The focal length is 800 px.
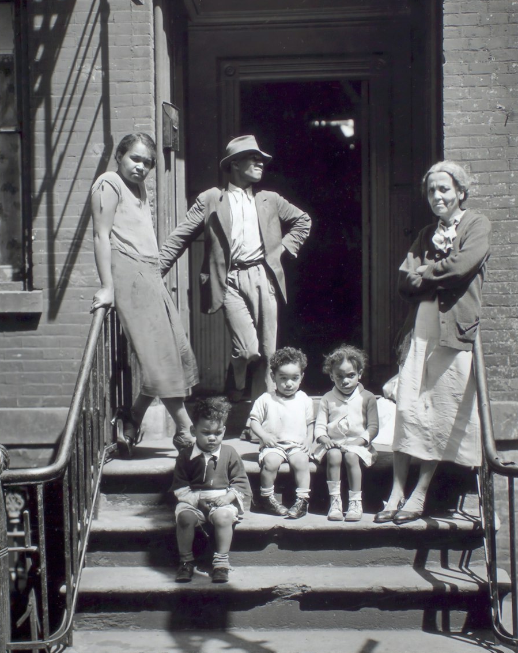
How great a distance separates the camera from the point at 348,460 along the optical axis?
441 centimetres

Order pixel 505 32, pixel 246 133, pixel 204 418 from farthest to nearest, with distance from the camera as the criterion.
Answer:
pixel 246 133, pixel 505 32, pixel 204 418

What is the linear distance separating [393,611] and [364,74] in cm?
477

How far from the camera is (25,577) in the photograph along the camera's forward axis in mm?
5998

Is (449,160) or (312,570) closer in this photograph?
(312,570)

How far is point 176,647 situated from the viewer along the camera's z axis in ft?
12.9

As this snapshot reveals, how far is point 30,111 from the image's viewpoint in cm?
549

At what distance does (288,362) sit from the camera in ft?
14.9

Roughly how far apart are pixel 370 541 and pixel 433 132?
2.80 meters

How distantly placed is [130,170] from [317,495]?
2195 millimetres

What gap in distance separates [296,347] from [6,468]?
4744 millimetres

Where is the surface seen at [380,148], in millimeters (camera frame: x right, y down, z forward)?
(1074, -1581, 7112)

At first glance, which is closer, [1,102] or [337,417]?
[337,417]

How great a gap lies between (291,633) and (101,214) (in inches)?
98.5

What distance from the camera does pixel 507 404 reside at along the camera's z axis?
16.9ft

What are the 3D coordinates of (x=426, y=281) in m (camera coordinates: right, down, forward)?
(0.90, -0.24, 4.28)

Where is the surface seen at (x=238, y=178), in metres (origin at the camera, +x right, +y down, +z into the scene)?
(-0.14, -0.96, 5.23)

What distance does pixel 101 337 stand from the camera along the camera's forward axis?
4.78m

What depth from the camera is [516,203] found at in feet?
17.0

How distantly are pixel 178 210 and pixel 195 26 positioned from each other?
203cm

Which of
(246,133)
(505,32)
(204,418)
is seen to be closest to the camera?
(204,418)

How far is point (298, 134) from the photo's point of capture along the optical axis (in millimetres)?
8229

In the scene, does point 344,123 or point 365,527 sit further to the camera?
point 344,123
